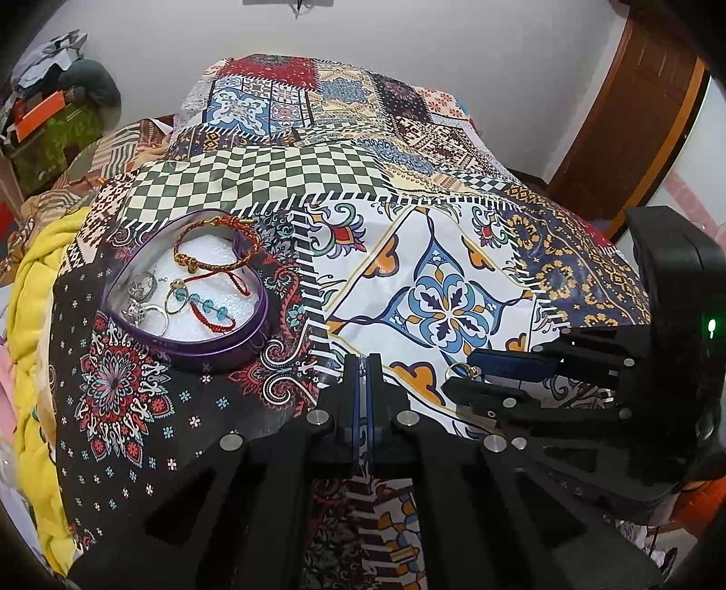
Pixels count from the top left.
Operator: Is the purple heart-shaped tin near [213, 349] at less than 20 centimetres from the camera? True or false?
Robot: true
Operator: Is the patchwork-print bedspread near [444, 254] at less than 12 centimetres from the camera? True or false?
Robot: false
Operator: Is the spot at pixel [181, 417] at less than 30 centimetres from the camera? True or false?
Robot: true
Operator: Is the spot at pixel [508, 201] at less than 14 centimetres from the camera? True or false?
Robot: false
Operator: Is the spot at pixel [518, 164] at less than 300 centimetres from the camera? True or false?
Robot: true
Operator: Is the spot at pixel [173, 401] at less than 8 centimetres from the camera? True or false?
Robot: false
